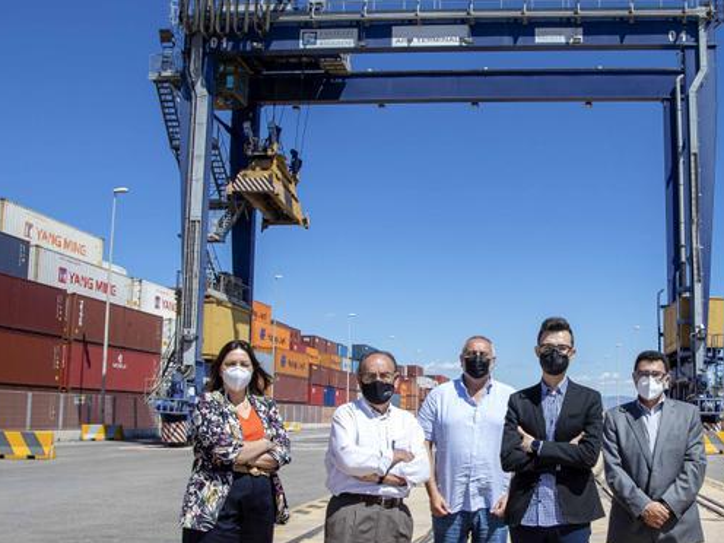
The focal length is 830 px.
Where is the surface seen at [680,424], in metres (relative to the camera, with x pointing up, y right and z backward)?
(-0.76, 1.58, -3.91)

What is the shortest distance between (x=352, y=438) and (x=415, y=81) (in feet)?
77.5

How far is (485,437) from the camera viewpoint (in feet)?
13.7

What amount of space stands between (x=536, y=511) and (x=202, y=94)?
2391 centimetres

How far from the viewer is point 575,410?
3871mm

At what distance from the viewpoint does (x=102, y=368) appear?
3796cm

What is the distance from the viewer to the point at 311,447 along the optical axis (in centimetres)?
3262

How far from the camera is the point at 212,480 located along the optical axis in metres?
3.92

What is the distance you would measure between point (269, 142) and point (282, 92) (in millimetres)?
1801

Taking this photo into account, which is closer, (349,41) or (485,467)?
(485,467)

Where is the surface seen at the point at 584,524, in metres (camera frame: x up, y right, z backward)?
(-1.18, 1.03, -3.69)

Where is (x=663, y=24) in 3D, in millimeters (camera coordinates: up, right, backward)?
(7433, 9020, -24212)

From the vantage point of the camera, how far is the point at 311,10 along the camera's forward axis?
2561 cm

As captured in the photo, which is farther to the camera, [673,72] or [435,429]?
[673,72]

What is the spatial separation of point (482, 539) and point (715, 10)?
23.8 metres

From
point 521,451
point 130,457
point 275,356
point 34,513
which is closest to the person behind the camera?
point 521,451

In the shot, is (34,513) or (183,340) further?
(183,340)

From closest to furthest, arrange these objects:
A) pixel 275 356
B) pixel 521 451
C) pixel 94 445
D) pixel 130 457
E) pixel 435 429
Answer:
pixel 521 451 → pixel 435 429 → pixel 130 457 → pixel 94 445 → pixel 275 356

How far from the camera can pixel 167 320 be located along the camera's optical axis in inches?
1890

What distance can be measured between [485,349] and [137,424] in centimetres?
4075

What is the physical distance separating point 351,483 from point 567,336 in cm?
127

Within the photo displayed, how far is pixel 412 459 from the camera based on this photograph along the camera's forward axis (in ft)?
12.9

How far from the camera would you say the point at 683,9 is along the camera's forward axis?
2383cm
